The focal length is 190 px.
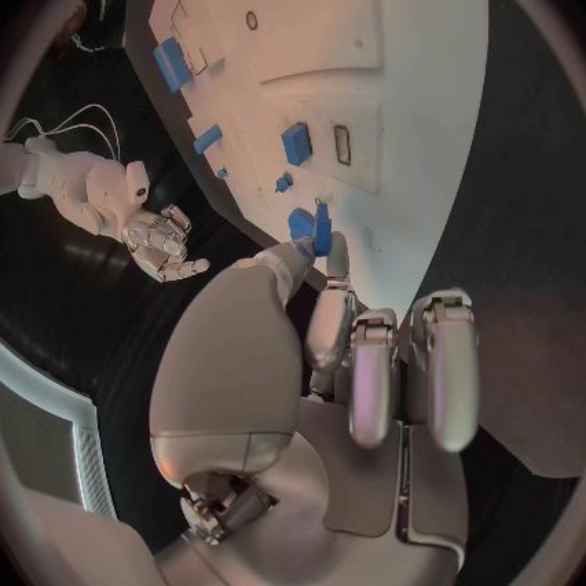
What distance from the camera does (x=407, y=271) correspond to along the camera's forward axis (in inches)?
5.97

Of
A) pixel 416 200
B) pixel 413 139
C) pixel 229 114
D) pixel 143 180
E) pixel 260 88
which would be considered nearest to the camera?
pixel 413 139

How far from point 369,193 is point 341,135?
42mm

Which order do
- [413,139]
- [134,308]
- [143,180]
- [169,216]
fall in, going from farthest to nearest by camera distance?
[134,308]
[169,216]
[143,180]
[413,139]

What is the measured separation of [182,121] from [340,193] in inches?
15.14

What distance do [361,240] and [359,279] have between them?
0.189 ft

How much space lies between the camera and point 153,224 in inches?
9.65

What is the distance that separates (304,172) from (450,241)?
13.4cm

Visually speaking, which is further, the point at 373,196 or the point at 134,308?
the point at 134,308

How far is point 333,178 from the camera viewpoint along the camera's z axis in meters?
0.138

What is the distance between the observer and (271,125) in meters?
0.146

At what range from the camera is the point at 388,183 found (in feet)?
0.366

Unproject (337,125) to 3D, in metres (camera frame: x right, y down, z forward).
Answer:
(0.028, -0.086, 0.101)

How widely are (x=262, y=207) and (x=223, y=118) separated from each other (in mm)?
131

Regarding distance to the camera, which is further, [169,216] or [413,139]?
[169,216]

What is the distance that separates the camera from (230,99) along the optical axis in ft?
0.530

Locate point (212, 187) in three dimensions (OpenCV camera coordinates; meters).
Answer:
(-0.218, -0.226, 0.454)

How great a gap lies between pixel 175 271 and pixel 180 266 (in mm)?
13

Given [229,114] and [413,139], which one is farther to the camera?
[229,114]

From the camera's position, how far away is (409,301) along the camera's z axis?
0.574 feet

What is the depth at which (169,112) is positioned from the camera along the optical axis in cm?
30.7

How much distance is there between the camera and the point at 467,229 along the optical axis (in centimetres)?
8.6

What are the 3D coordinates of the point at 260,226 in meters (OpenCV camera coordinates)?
(-0.064, -0.105, 0.360)
